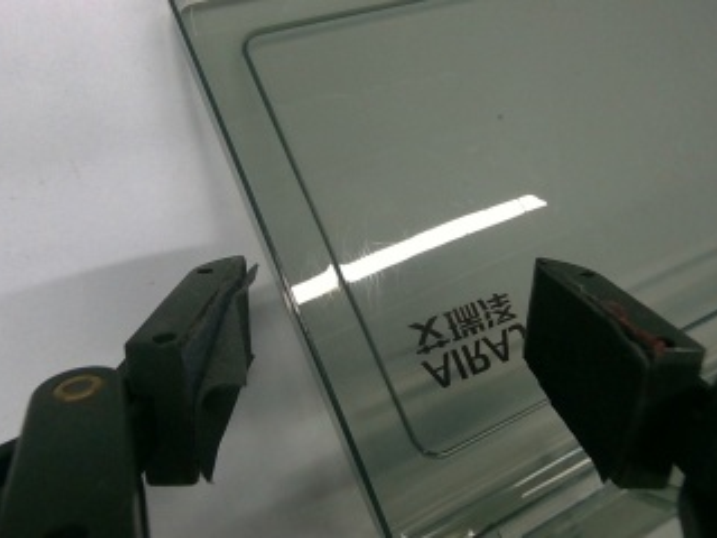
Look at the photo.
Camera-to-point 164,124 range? 112 mm
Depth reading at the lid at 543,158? 141 mm
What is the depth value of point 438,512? 116 mm
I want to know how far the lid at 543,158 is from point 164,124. 102 mm
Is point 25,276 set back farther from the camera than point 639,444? yes
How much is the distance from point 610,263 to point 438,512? 85 mm
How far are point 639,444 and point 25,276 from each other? 116 mm
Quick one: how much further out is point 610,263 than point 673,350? 76 mm
